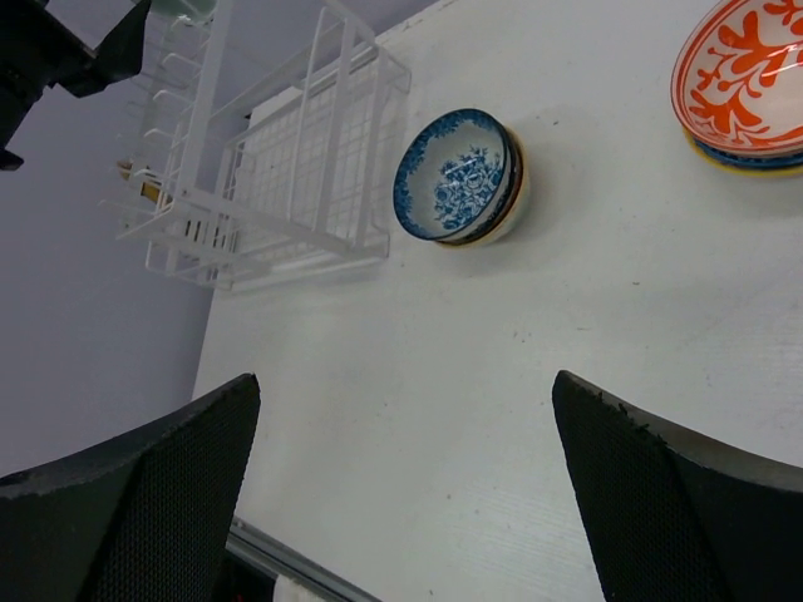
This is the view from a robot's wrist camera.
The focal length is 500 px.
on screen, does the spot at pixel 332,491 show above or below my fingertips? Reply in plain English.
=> In the photo, the spot at pixel 332,491 is below the fingertips.
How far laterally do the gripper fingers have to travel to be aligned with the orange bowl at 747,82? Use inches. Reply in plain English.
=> Compared with the fingertips, the orange bowl at 747,82 sits off to the side by 8.5 in right.
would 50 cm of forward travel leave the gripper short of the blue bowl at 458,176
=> no
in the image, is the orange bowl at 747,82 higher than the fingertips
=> Yes.
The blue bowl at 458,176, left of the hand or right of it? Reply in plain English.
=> In this image, the blue bowl at 458,176 sits on the gripper's right.
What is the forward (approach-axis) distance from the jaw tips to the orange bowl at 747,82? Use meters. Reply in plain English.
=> The approach depth from the fingertips to the orange bowl at 747,82 is about 0.230 m.
